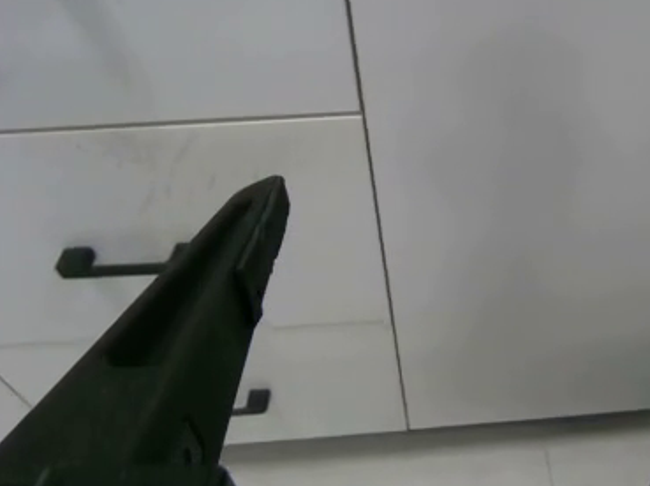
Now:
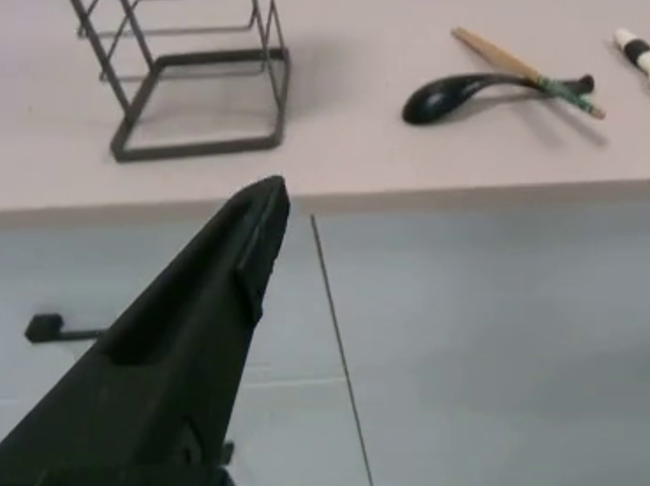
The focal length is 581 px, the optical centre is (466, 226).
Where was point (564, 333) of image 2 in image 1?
out of view
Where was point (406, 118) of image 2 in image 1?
out of view
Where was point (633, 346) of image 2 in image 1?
out of view
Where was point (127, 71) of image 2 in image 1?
out of view
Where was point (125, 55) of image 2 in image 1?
out of view
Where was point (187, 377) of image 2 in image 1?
on the gripper
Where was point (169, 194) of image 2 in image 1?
out of view
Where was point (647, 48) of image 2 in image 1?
out of view
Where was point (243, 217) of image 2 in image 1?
on the gripper
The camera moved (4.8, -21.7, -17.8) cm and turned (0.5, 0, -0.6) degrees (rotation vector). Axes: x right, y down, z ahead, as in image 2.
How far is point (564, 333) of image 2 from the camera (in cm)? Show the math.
Match in image 1: out of view, so can't triangulate
Depth: about 53.0 cm
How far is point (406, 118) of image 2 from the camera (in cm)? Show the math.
Match in image 1: out of view, so can't triangulate
Depth: about 45.2 cm
